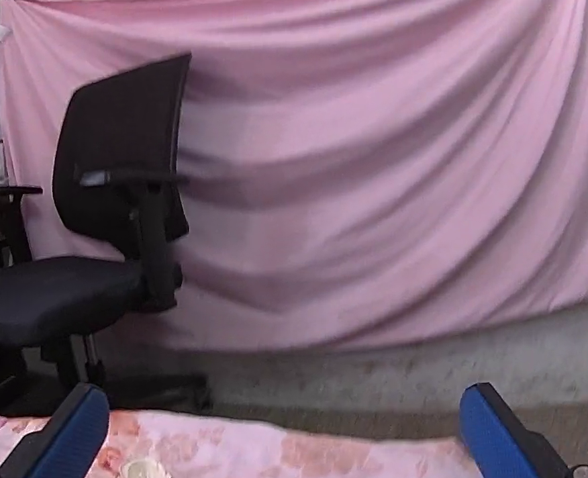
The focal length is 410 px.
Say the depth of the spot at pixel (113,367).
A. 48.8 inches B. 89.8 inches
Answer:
A.
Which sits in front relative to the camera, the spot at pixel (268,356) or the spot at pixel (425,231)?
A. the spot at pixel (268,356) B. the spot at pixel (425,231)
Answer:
B.
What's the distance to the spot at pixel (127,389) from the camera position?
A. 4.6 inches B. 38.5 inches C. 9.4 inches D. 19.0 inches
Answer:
B.
